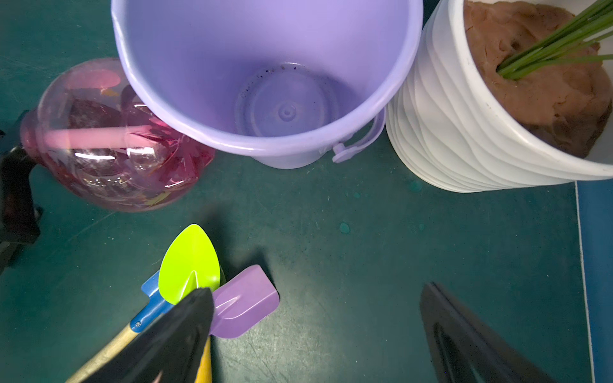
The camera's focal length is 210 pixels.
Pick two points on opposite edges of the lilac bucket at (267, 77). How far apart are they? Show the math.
Real size ~ 16.8 cm
Opposite edges: (131, 84), (400, 84)
Apparent size = 400 - 131 = 269 px
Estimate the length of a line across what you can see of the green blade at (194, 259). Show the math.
Real size ~ 6.9 cm
Opposite edges: (159, 273), (216, 252)
Apparent size = sqrt((216 - 159)**2 + (273 - 252)**2) = 61 px
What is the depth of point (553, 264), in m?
0.302
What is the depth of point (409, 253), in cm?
29.7
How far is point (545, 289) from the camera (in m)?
0.296
